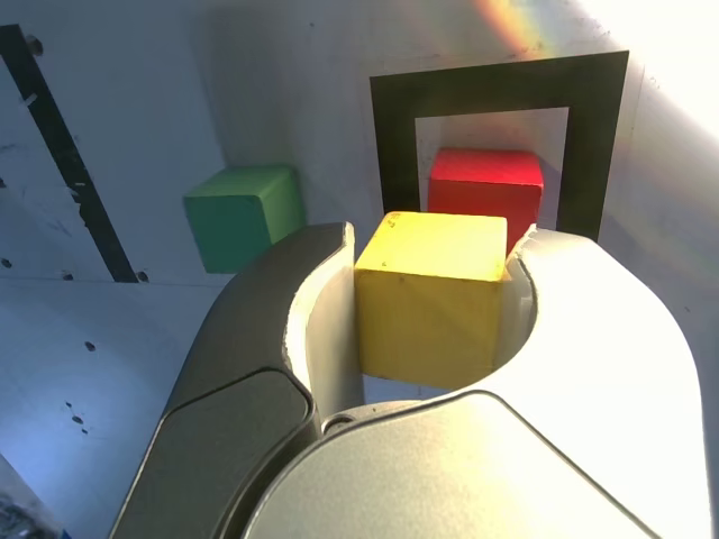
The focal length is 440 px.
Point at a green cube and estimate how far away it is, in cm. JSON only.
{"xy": [242, 215], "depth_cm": 18.8}
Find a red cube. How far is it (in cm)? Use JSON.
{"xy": [485, 193], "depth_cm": 15.6}
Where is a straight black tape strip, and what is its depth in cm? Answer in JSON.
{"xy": [61, 157], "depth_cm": 24.8}
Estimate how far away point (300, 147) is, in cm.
20.8
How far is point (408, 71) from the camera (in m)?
0.179
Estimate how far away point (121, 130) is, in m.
0.228
